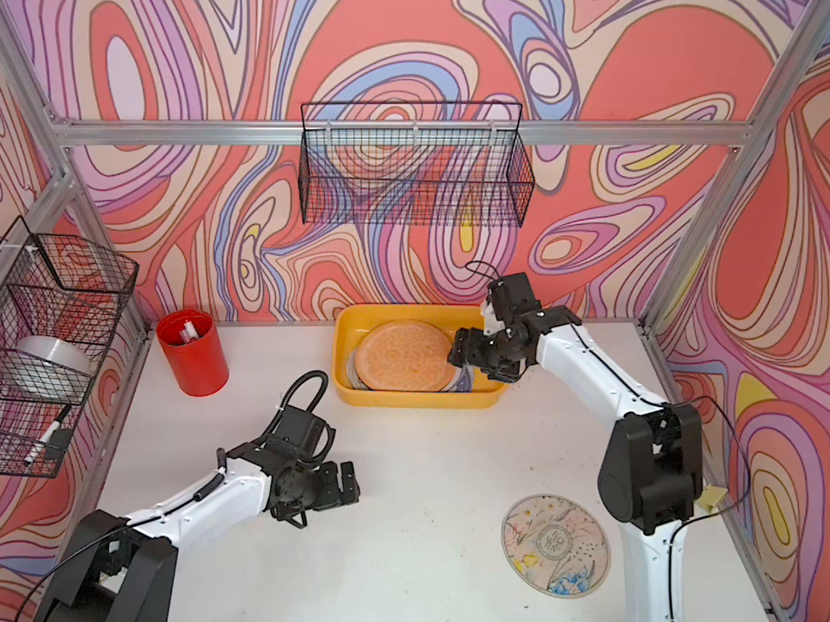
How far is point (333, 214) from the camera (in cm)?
105.8
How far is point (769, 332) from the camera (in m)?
0.895
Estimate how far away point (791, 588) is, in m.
0.862
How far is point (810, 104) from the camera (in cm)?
82.0
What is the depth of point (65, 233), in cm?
82.9
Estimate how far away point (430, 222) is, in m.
1.081
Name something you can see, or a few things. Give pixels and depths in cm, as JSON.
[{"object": "red cylindrical cup", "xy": [192, 341], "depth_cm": 102.0}, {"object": "beige wave pattern coaster", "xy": [553, 544], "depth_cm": 89.8}, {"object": "silver tape roll in basket", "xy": [44, 368], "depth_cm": 70.9}]
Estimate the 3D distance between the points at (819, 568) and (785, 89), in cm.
74.4
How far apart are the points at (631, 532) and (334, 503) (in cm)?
39.9
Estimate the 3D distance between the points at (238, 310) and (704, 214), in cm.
98.8
